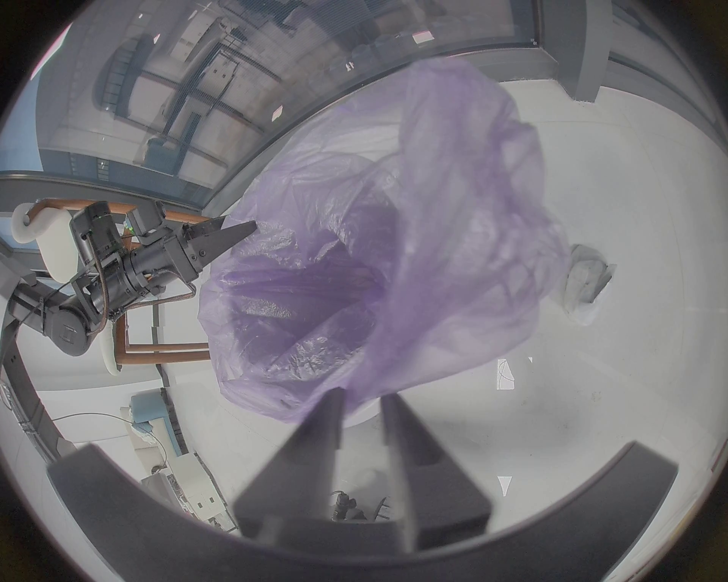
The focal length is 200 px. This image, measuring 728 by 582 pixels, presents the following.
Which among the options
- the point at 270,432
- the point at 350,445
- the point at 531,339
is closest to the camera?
the point at 531,339

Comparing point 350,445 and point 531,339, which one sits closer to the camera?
point 531,339

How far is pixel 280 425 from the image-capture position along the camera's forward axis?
0.539 meters

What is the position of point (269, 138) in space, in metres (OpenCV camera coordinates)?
(-0.311, -0.509, 0.505)

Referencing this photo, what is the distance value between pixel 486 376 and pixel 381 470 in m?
0.326

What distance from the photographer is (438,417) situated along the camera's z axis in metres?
0.303

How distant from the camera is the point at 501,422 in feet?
0.812

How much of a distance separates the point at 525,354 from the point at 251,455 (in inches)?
41.60

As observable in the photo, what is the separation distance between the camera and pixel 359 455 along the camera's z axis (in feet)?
1.266

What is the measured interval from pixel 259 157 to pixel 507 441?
3.194 ft

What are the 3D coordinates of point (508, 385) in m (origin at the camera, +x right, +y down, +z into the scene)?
(0.231, 0.148, 0.250)

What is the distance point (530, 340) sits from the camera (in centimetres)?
24.0

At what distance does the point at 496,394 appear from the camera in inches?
10.17

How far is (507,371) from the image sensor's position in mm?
253

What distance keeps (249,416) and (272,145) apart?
3.226 feet

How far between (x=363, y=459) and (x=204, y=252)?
1.695 ft

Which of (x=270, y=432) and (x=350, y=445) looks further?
(x=270, y=432)

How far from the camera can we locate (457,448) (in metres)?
0.279

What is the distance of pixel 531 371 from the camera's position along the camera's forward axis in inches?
9.19

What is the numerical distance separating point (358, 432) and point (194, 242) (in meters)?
0.467

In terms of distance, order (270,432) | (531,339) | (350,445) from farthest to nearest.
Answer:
(270,432), (350,445), (531,339)

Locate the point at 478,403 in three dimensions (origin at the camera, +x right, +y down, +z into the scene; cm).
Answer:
(19.2, 18.5, 27.2)
